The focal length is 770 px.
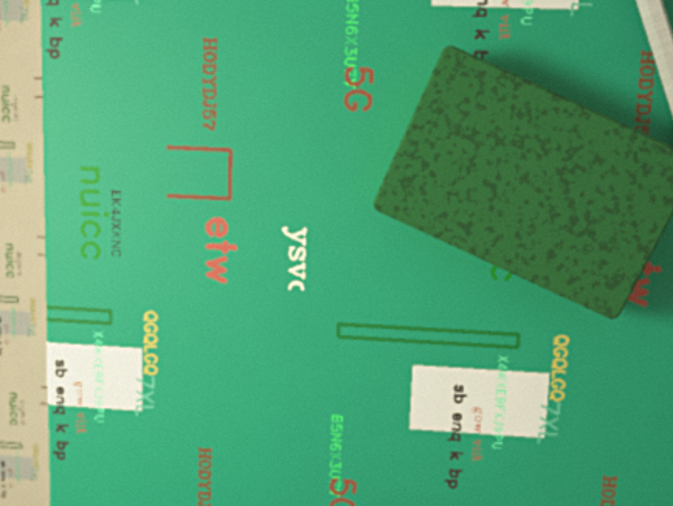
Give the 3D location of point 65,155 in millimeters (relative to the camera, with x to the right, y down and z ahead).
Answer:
(-107, -38, 310)

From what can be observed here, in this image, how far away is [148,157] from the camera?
0.306 meters

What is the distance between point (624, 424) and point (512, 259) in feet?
0.283

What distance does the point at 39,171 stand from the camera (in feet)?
3.156

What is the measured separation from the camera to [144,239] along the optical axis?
12.22 inches

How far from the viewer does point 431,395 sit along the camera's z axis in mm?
305

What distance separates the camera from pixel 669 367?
0.293 m

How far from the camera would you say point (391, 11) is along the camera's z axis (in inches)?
11.37

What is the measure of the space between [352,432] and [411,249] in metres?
0.078

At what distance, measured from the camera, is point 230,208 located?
30.5 centimetres

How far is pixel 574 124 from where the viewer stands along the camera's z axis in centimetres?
26.3

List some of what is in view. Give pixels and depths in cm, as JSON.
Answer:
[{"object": "pencil", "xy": [664, 47], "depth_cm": 27.2}, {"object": "sponge", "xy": [534, 182], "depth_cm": 26.7}]

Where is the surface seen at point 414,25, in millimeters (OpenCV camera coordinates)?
(29, -85, 289)

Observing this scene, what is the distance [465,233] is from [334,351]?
2.94 inches
